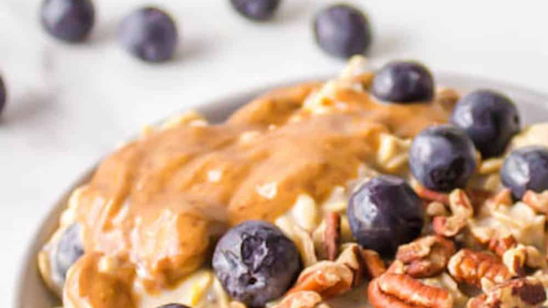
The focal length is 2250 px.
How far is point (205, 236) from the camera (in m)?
0.436
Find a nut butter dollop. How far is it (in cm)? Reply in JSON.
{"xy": [234, 174], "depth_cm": 45.1}
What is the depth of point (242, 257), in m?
0.425
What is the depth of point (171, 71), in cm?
56.6
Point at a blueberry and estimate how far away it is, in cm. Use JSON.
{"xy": [256, 262], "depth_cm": 42.5}
